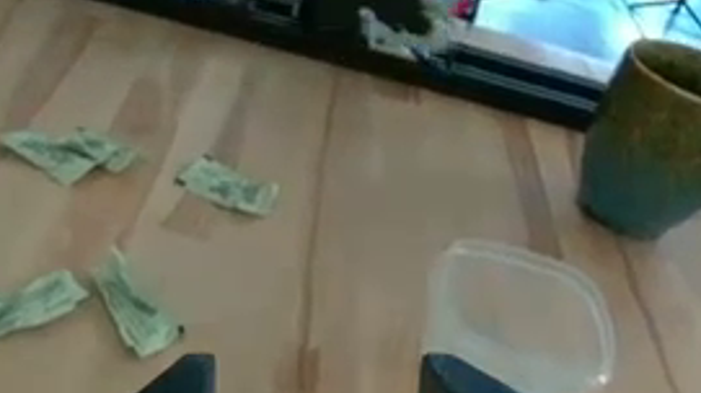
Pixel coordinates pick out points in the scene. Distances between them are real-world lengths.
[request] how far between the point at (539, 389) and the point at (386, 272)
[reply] 131 mm
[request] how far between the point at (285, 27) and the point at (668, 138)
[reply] 307 mm
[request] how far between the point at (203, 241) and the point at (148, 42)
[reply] 243 mm
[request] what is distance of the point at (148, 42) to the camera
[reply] 646 mm
